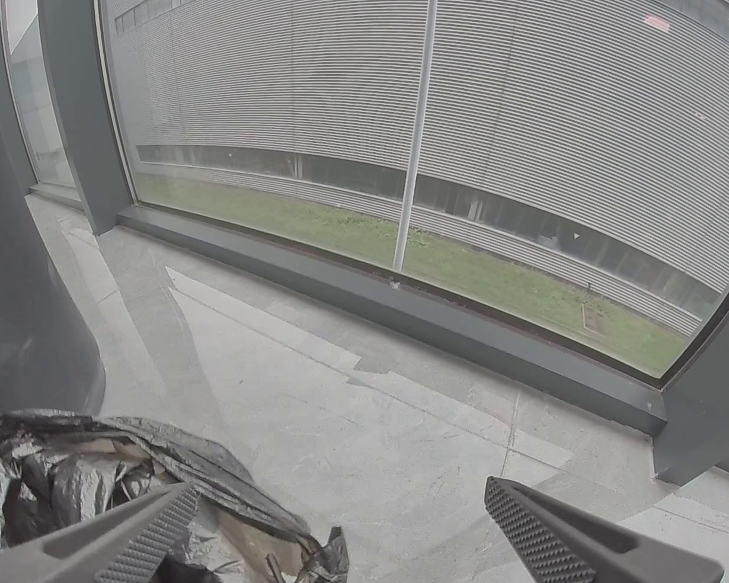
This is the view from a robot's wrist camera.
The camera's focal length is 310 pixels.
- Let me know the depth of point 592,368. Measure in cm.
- 43.0cm.
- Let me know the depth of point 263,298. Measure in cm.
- 55.9cm.
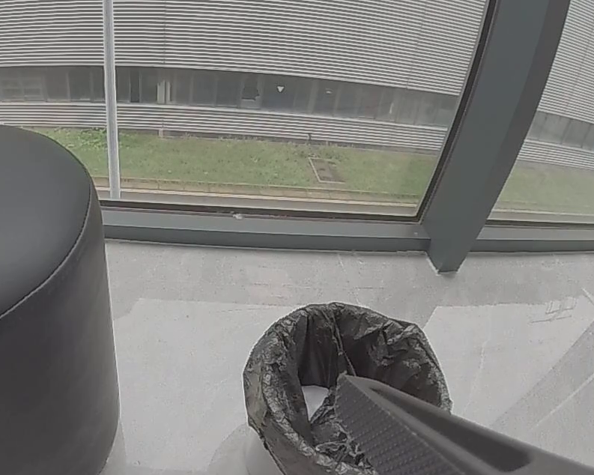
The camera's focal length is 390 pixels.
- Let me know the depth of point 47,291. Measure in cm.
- 20.9cm.
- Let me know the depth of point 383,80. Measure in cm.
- 86.1cm.
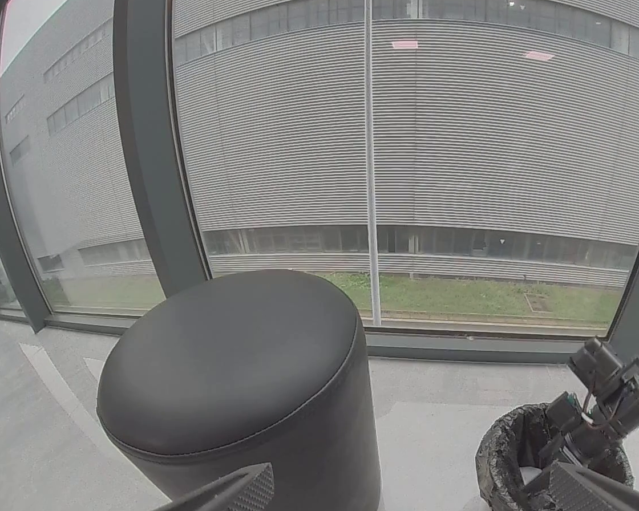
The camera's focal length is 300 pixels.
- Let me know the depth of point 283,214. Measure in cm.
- 89.9cm.
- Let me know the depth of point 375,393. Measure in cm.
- 73.9cm.
